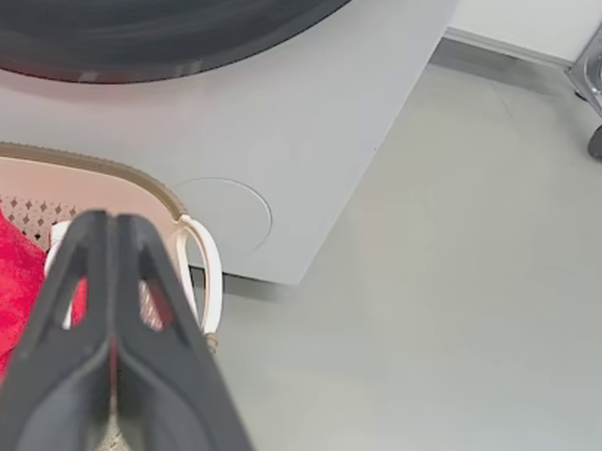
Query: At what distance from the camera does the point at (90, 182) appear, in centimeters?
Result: 49.1 cm.
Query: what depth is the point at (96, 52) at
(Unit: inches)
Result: 17.3 in.
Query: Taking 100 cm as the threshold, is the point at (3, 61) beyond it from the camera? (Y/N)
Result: N.
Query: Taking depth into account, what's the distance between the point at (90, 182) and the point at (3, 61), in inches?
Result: 4.1 in.
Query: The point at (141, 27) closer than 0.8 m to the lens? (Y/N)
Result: Y.
